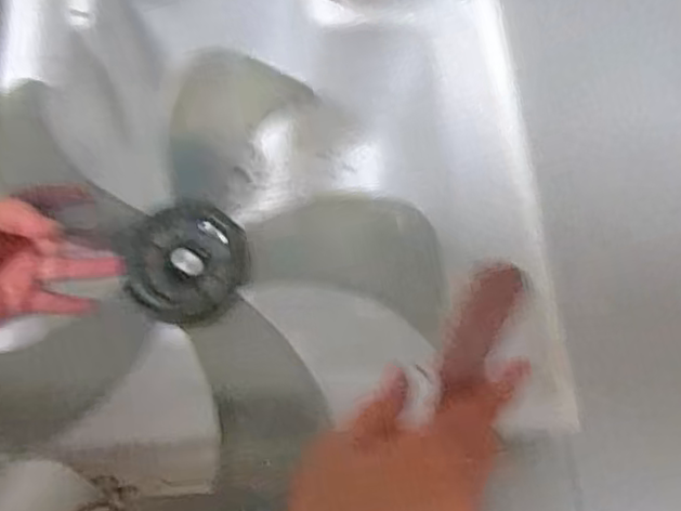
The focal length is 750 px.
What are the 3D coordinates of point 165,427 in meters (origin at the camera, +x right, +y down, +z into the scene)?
(-0.116, 0.114, 0.490)

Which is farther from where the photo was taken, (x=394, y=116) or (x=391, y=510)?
(x=394, y=116)

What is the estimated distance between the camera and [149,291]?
0.519 meters

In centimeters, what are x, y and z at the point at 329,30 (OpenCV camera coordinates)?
(-1.0, -21.0, 69.9)

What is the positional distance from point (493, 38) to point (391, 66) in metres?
0.099

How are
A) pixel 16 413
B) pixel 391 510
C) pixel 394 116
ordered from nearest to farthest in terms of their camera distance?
pixel 391 510, pixel 16 413, pixel 394 116

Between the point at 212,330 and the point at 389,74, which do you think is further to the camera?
the point at 389,74

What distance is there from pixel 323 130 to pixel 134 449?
17.22 inches

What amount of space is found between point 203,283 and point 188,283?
0.010 meters

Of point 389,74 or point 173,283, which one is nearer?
point 173,283

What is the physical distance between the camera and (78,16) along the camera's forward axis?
2.095 feet

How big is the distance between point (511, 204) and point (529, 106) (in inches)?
4.67

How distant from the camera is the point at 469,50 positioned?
2.381ft

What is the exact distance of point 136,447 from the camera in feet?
1.599

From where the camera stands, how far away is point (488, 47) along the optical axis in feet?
2.381

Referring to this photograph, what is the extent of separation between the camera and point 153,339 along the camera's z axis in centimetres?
51.2

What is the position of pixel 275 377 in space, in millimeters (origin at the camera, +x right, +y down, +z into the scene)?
(-45, 84, 513)

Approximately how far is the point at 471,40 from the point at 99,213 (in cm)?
39.2

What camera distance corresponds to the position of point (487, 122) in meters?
0.794

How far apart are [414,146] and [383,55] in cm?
12.8

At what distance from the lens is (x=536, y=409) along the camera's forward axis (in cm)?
56.1

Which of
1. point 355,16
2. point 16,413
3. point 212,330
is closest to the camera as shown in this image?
point 16,413

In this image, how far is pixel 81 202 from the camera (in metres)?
0.529
